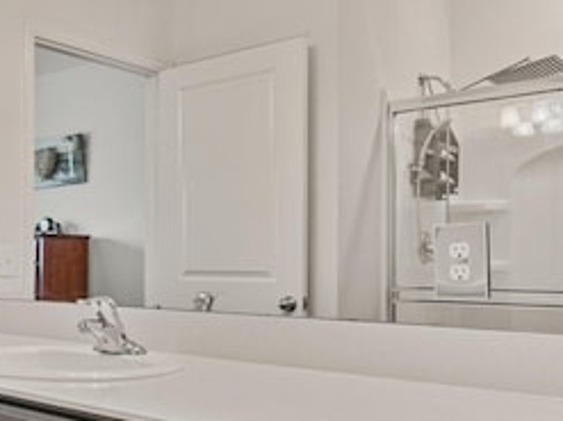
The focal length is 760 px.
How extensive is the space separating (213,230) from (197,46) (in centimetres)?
44

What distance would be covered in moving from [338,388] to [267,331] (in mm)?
326

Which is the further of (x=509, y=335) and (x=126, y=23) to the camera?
(x=126, y=23)

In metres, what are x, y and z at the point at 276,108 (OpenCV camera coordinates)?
(-0.02, -0.22, 1.68)

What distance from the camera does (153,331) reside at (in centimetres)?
182

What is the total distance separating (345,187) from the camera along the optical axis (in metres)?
1.57

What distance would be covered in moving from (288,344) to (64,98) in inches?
38.8

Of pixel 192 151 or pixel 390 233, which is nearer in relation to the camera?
pixel 390 233

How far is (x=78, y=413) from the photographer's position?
114cm

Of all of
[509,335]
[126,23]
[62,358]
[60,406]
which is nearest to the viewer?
[60,406]

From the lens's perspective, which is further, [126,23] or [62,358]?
[126,23]

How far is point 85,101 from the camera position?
2.04m

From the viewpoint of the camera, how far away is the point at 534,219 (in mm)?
1392

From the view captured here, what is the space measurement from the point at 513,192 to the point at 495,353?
28 centimetres

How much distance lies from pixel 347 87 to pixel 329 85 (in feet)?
0.15

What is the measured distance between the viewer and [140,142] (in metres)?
1.90

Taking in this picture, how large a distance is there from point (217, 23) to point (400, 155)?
57 cm

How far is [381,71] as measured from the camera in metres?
1.54

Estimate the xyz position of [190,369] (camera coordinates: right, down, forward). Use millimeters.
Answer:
(-187, 325, 1515)

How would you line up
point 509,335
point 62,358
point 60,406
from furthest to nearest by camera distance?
1. point 62,358
2. point 509,335
3. point 60,406

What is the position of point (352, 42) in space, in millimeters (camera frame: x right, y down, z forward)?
(128, -331, 1589)

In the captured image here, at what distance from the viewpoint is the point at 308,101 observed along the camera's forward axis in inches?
64.5

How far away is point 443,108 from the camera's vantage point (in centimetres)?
146
